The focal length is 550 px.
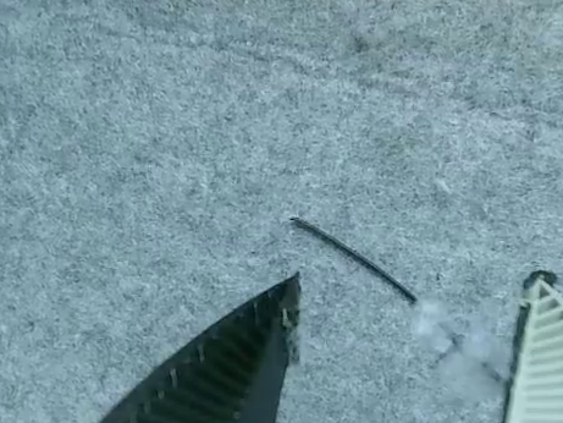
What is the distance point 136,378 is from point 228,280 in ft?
0.206

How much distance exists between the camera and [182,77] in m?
0.213

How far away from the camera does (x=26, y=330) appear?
253 mm

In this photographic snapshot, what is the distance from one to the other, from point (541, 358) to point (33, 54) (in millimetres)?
218

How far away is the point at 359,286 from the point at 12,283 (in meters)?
0.155

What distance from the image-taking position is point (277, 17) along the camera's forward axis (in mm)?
198

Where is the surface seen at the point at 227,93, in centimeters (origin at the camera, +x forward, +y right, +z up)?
(20.8, -2.0, 4.4)

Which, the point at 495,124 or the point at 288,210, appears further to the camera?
the point at 288,210

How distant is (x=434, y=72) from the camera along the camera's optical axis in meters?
0.185

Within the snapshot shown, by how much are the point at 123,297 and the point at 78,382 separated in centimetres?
4.7

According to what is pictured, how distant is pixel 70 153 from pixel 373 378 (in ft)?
0.496

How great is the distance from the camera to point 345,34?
7.56 inches

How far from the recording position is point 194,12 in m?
0.208

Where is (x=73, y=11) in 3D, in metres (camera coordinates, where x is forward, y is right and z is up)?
(0.223, -0.081, 0.078)

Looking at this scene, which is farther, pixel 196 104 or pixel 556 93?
pixel 196 104

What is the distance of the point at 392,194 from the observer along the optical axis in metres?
0.195

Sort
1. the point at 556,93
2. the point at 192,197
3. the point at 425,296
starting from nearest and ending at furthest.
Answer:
the point at 556,93
the point at 425,296
the point at 192,197

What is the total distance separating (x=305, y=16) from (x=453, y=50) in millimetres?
53

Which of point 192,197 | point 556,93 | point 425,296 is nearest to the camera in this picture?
point 556,93

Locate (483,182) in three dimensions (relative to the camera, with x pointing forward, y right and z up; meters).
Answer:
(0.185, 0.069, 0.010)

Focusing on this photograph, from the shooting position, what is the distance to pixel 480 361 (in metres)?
0.194

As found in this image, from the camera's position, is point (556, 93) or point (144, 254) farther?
point (144, 254)

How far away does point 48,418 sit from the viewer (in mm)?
257
